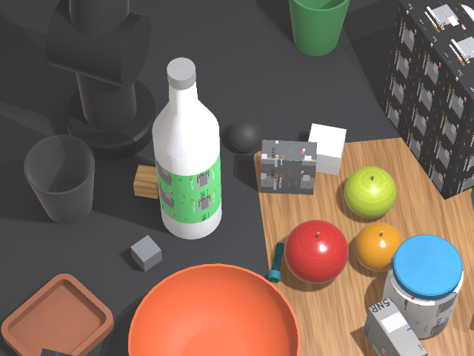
Please report the distance between the lens and the box @ (288, 167).
a: 147 centimeters
b: 37 centimeters
c: 74 centimeters
d: 291 centimeters
-> a
the depth at point (112, 122)?
a: 333 centimeters
b: 731 centimeters
c: 69 centimeters
d: 152 centimeters
-> d
Depth to the bolt @ (276, 264), please.
a: 310 centimeters
b: 145 centimeters
-> b
